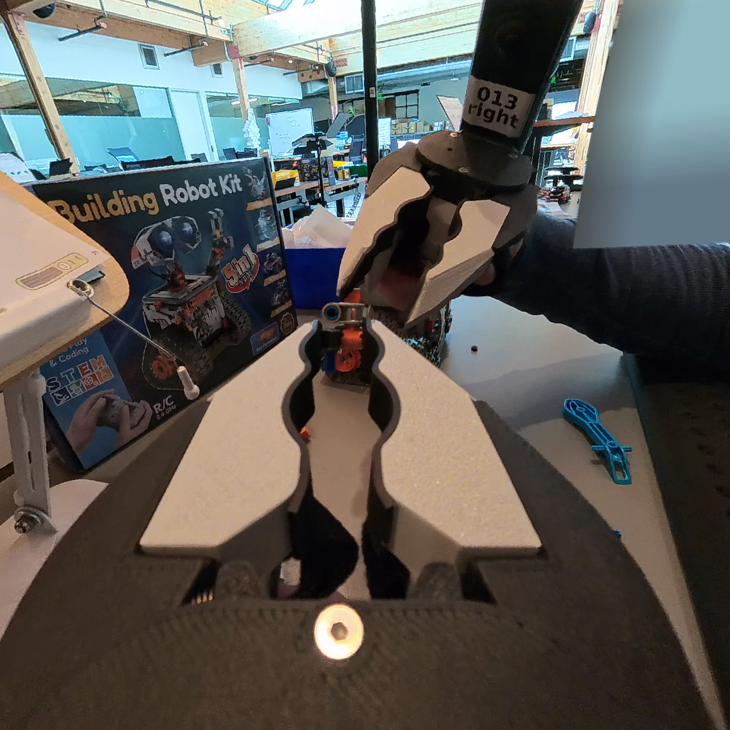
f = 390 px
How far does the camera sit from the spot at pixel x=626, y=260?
Close to 33.1 cm.

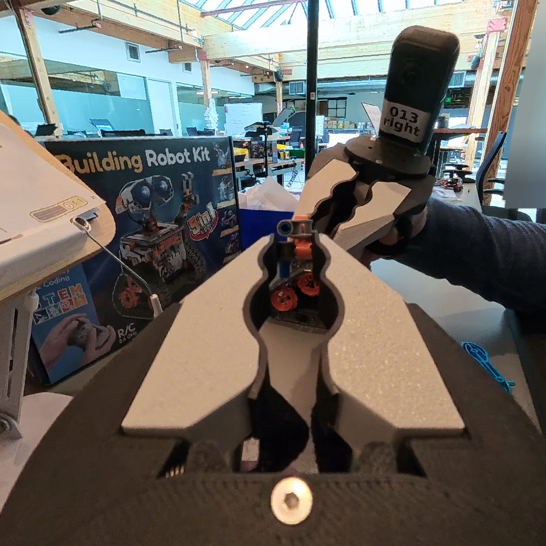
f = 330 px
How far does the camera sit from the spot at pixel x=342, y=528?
Close to 4.6 cm.

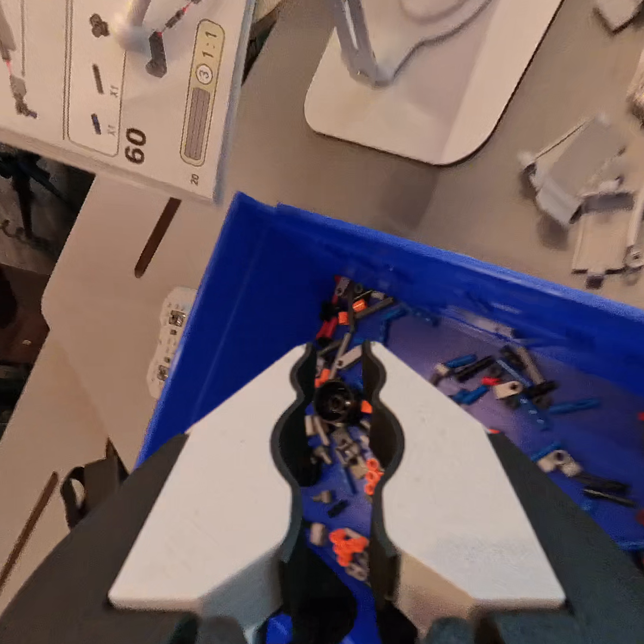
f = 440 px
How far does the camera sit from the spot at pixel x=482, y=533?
Close to 6.6 cm.

